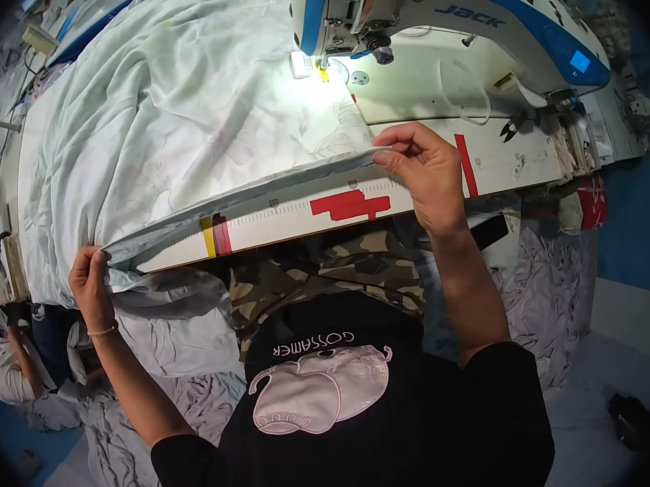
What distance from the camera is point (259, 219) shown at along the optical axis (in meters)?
0.297

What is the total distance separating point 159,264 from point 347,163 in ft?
0.921

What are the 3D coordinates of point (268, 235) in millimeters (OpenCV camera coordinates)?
(-69, -9, 299)

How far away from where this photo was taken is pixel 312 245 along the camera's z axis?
1.762 ft

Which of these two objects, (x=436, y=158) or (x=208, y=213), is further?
(x=208, y=213)

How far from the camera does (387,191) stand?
30.3cm

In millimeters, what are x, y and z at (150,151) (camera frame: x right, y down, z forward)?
(-247, -130, 270)

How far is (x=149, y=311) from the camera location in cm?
34.3

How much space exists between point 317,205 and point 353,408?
22.8 cm

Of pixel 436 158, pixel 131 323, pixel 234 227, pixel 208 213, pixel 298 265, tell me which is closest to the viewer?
pixel 436 158

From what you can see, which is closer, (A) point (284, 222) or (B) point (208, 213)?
(B) point (208, 213)

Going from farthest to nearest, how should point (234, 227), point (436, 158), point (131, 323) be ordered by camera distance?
point (131, 323)
point (234, 227)
point (436, 158)

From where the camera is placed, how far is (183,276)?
0.363m

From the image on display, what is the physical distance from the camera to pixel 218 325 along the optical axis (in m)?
0.615

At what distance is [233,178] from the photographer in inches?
11.38

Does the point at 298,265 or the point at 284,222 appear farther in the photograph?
the point at 298,265

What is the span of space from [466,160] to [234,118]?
1.054ft

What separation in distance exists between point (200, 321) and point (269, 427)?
1.723 ft

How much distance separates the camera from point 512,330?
1023 millimetres

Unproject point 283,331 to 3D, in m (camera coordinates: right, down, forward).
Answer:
(-0.062, 0.135, 0.360)

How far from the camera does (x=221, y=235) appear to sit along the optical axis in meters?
0.296

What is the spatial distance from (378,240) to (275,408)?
0.318 metres

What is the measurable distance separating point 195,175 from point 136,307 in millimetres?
249
